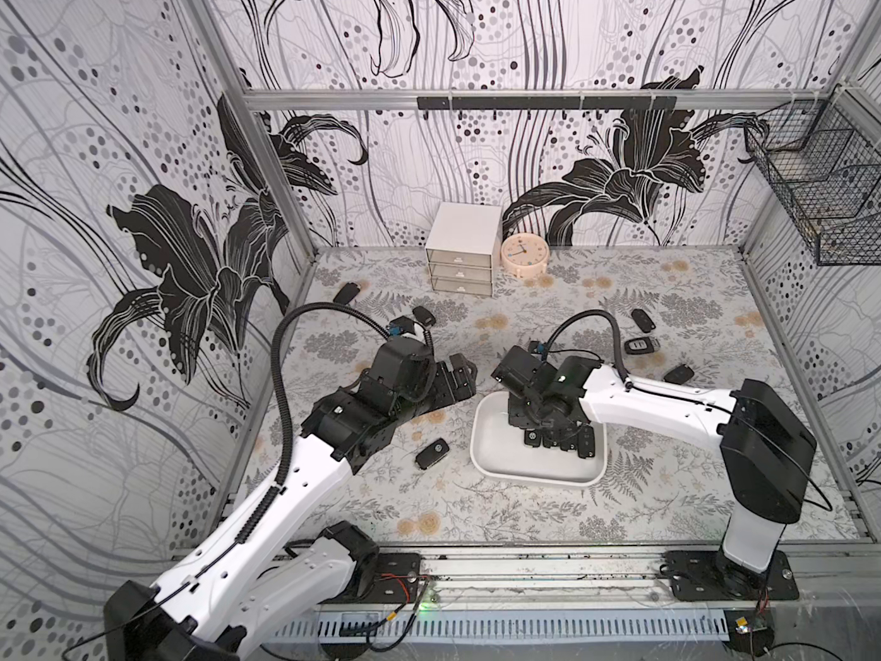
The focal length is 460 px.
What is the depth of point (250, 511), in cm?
44.1
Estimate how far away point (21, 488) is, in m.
0.536
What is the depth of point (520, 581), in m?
0.756
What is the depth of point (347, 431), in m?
0.506
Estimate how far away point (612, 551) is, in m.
0.785
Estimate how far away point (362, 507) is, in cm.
83.1
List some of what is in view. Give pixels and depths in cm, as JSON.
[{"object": "black key", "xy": [422, 313], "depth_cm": 109.3}, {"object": "black flip key", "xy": [430, 455], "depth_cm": 88.2}, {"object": "white mini drawer cabinet", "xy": [462, 247], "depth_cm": 104.1}, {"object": "pink round alarm clock", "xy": [524, 256], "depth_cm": 118.7}]
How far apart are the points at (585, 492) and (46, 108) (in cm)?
95.1
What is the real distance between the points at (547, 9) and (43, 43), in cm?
71.7
